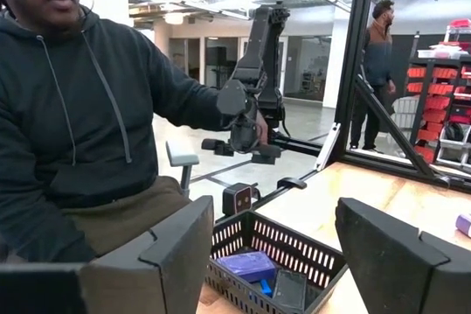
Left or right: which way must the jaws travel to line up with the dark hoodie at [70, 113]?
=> left
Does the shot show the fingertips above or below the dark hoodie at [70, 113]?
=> below
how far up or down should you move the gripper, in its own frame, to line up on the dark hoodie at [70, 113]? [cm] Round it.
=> down: 3 centimetres
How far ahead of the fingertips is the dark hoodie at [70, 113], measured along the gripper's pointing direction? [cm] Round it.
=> 34 centimetres
